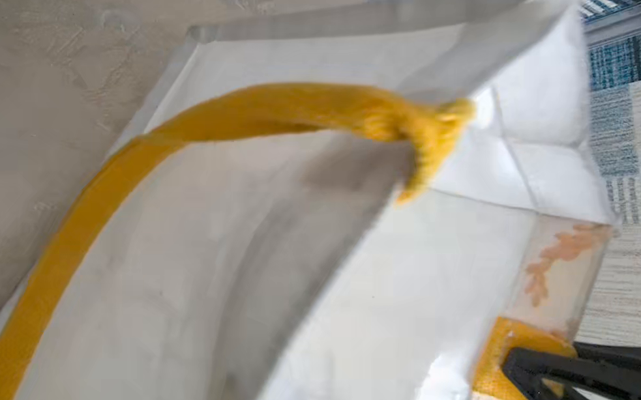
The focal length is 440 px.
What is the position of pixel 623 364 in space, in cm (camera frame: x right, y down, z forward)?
(13.9, 7.3, 23.2)

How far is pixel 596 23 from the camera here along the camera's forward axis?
2.516 ft

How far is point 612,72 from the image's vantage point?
788mm

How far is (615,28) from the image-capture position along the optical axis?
76.0 centimetres

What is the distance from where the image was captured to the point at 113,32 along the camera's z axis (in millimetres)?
310

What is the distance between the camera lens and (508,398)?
25.5 centimetres

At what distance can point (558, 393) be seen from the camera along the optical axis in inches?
9.36

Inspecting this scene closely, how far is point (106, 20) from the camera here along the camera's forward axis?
0.307 meters

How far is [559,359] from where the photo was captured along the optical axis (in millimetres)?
235
